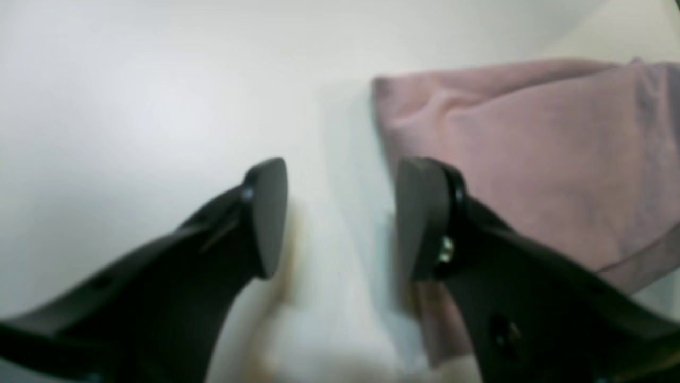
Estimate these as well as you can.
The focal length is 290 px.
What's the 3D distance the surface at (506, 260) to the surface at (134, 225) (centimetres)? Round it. Around 13 cm.
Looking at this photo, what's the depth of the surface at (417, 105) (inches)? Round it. Around 6 in.
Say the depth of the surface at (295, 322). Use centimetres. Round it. Around 13 cm.
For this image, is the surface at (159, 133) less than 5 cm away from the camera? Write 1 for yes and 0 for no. 0
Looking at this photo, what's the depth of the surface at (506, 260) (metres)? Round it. Around 0.07 m.
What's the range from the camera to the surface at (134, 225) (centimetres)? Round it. Around 12 cm.
